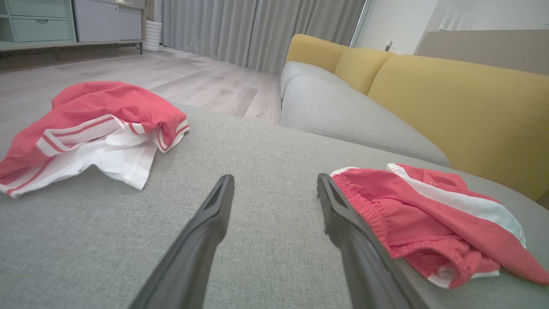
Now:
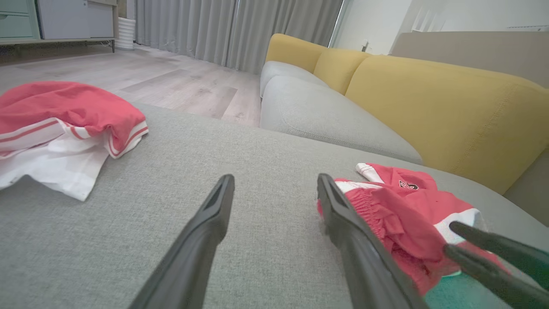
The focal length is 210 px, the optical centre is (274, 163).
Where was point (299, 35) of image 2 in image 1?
[320, 35]
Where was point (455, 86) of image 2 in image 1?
[487, 87]
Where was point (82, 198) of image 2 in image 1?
[140, 187]
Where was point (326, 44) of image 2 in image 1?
[347, 44]
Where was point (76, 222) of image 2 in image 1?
[136, 208]
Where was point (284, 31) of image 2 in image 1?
[304, 31]
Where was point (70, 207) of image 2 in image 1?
[130, 195]
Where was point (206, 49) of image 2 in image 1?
[227, 50]
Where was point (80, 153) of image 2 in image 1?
[134, 147]
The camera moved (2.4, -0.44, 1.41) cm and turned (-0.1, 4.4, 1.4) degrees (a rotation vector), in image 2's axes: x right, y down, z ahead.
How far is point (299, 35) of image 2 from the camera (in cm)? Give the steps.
Match in image 1: (320, 35)
Lens distortion: small
Corrected for the turn = (320, 35) rotated by (0.1, -4.4, -1.4) degrees = (300, 35)
Parallax in x = 300 - 299 = 1 px, too small to triangulate
Estimated depth ~ 330.2 cm
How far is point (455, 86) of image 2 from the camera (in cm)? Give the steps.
Match in image 1: (487, 87)
Lens distortion: too large to triangulate
Estimated depth ~ 73.7 cm
